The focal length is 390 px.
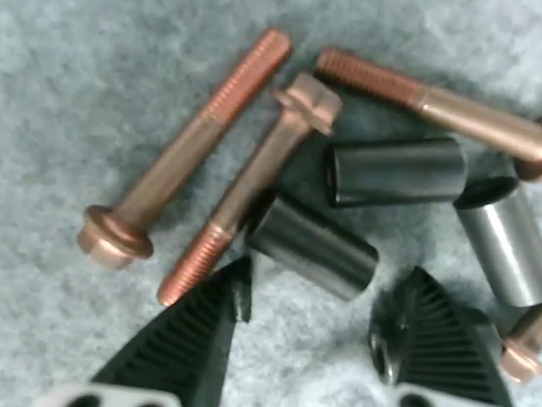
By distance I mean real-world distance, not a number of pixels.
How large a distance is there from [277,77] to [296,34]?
0.010m

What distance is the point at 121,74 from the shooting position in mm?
90

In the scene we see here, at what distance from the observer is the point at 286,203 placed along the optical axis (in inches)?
3.71

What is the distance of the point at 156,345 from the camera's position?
0.087 meters

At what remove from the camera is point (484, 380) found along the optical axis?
0.077 metres

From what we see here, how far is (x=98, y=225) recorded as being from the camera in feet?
0.290

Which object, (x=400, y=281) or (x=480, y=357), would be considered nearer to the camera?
(x=480, y=357)

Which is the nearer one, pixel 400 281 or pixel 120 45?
pixel 120 45

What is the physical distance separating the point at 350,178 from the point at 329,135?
1.5 centimetres

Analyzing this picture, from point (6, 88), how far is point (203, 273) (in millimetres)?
63

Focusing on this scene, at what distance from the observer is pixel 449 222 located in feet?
0.346

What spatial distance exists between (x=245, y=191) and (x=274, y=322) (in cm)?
4.0

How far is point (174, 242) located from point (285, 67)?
5.3cm

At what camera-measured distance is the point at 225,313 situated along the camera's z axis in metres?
0.098

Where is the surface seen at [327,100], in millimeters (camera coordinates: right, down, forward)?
(13, -24, 90)

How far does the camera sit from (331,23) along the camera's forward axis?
0.293ft

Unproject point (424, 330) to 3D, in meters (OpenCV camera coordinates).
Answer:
(0.036, 0.030, 0.091)

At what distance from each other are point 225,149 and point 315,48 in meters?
0.032

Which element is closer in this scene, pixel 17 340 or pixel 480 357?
pixel 480 357

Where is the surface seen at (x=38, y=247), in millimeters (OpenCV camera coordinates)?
(-60, 11, 102)

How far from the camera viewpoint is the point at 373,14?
0.293ft
